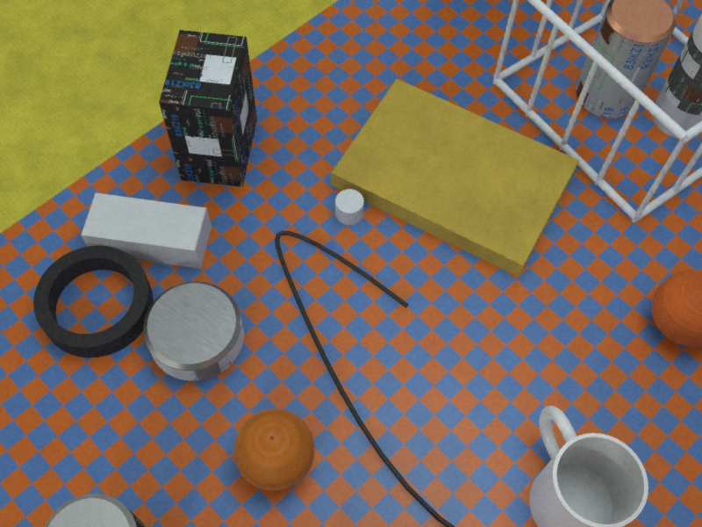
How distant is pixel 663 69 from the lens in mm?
922

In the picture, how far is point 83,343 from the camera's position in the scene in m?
0.73

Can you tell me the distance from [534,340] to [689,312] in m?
0.13

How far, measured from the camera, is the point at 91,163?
173.0 cm

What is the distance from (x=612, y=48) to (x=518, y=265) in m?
0.23

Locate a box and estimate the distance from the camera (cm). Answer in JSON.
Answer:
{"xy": [149, 229], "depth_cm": 77.3}

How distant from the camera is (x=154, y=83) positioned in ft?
6.01

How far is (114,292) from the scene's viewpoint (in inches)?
30.80

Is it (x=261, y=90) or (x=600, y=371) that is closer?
(x=600, y=371)

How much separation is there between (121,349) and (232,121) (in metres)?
0.23

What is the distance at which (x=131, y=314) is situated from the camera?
74.6 centimetres

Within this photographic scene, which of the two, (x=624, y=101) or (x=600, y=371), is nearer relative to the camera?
(x=600, y=371)

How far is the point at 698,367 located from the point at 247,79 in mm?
494

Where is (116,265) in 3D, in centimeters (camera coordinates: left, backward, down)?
(21.8, -77.8, 0.2)

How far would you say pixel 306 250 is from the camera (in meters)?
0.81

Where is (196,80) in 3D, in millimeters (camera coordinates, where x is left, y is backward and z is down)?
(137, -745, -162)

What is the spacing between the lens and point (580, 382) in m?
0.75

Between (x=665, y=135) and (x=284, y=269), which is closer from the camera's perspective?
(x=284, y=269)
